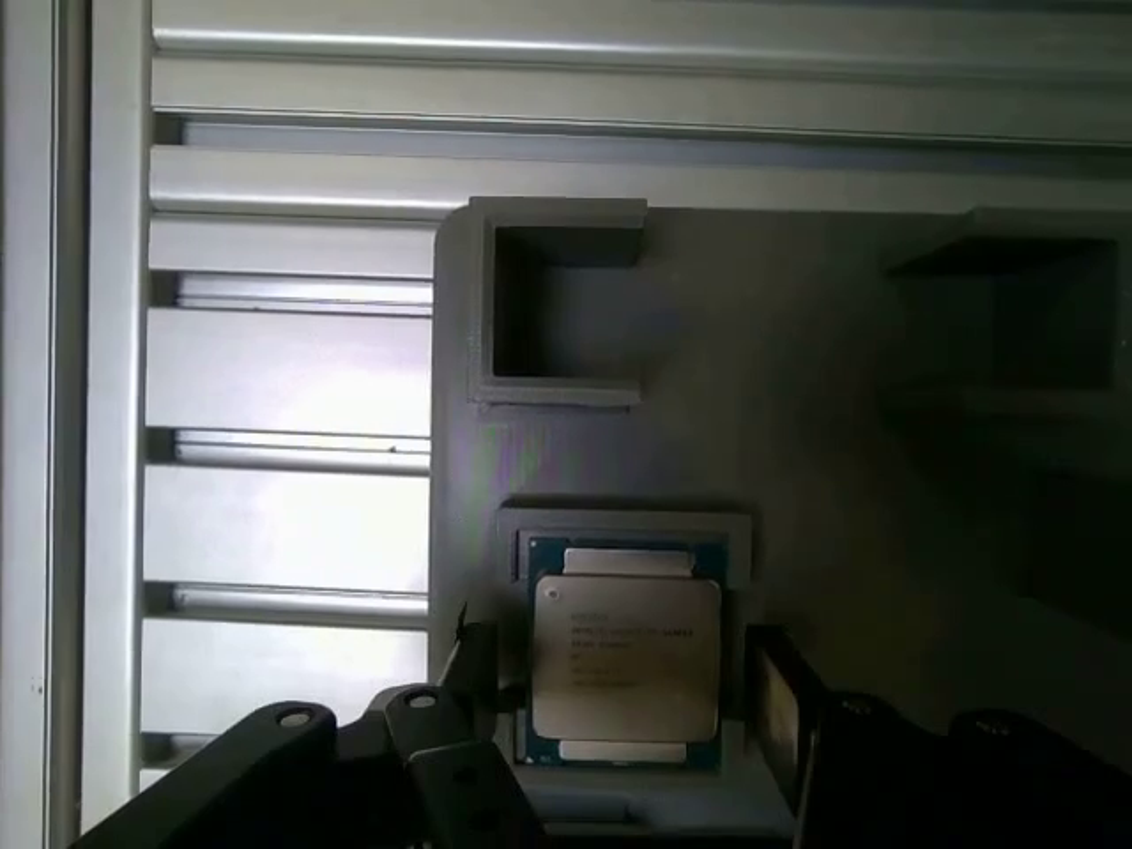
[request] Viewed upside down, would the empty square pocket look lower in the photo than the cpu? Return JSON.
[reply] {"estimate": "yes"}
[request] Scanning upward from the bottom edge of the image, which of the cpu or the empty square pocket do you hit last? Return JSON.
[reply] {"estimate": "the empty square pocket"}
